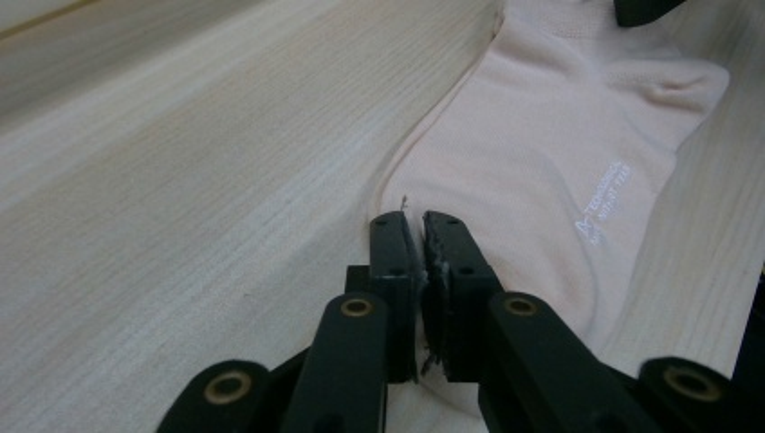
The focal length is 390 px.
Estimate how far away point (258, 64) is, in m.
0.140
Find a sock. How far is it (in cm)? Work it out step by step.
Location: (538, 156)
Edge pixels: (459, 84), (652, 204)
Size in the image = √((652 - 459)² + (204 - 84)²) = 227 px
Real size ≈ 8.7 cm
Depth = focal length × real size / size in the image = 390 × 8.7 / 227 = 14.9 cm
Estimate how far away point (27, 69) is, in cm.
12.1
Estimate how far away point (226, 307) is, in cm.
10.4
